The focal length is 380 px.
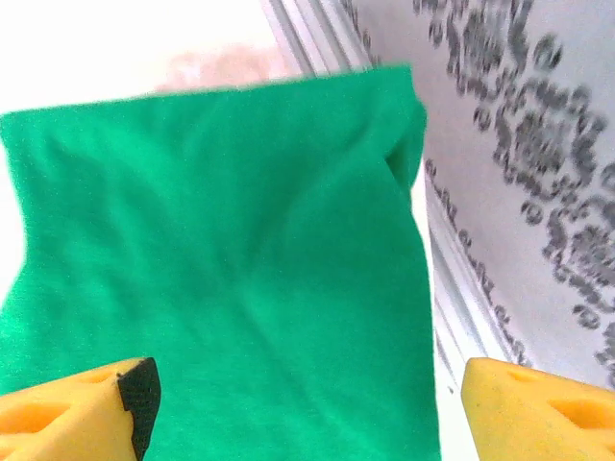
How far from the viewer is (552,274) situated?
0.192m

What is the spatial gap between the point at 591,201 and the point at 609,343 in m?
0.071

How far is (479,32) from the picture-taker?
177mm

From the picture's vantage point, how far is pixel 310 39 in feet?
0.924

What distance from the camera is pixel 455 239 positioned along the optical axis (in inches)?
10.24

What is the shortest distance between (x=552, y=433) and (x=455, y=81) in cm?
19.2

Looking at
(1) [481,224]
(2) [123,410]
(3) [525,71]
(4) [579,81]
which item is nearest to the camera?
(2) [123,410]

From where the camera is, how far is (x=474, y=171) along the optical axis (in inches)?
8.72

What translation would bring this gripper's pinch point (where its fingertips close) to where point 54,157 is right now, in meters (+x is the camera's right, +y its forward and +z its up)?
(-0.106, 0.062, 0.067)

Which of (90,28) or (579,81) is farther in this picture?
(90,28)

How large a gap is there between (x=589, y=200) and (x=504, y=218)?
0.058 meters

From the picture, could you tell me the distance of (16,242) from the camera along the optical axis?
0.232m

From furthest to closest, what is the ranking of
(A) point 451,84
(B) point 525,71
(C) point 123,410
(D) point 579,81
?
(A) point 451,84
(B) point 525,71
(D) point 579,81
(C) point 123,410

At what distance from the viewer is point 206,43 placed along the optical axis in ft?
0.858

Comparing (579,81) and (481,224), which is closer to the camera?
(579,81)

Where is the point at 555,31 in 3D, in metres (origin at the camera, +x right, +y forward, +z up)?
(0.093, 0.140, 0.076)

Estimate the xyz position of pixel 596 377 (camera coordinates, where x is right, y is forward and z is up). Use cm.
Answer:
(14.7, 19.0, -7.3)

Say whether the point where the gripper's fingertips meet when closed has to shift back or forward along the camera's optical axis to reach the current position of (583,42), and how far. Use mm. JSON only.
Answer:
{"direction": "forward", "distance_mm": 39}

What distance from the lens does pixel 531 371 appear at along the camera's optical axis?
0.081 metres

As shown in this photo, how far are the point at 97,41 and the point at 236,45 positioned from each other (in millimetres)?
96

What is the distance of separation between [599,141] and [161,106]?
0.174 metres

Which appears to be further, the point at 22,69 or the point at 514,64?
the point at 22,69

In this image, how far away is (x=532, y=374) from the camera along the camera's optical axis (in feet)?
0.260

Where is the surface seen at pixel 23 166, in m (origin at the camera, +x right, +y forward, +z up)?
(-0.117, 0.154, 0.028)

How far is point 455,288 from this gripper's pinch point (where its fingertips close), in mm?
186

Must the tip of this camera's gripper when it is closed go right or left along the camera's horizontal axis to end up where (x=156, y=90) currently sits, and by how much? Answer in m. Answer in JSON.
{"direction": "left", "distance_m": 0.103}

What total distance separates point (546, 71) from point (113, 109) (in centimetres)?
17.8
